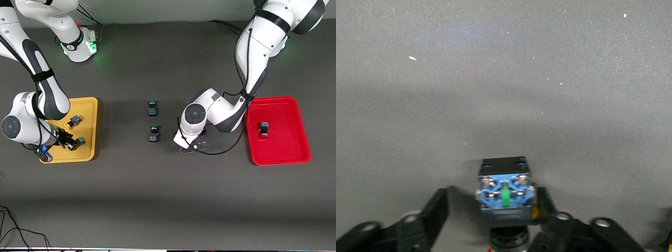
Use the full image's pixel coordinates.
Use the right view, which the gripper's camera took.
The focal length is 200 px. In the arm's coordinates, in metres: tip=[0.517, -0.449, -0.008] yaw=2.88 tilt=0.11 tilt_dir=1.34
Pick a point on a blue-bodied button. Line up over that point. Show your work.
Blue-bodied button: at (505, 190)
Spot straight below the gripper: (492, 205)
Gap right in the picture ≈ 0.010 m
Gap up in the picture ≈ 0.029 m
Picture right, in the arm's axes = (cos(yaw), sin(yaw)) = (cos(2.88), sin(2.88)) = (-0.966, 0.259)
Picture up, in the arm's axes = (-sin(yaw), cos(yaw)) = (-0.259, -0.966)
Move = gap right * picture right + gap up * picture up = 0.010 * (-0.966, 0.259) + 0.029 * (-0.259, -0.966) = (-0.017, -0.025) m
New position = tip + move = (0.517, -0.449) + (-0.017, -0.025) = (0.500, -0.474) m
Length of the move = sqrt((-0.017)^2 + (-0.025)^2) = 0.030 m
Lined up already (within 0.02 m)? 0.030 >= 0.02, so no
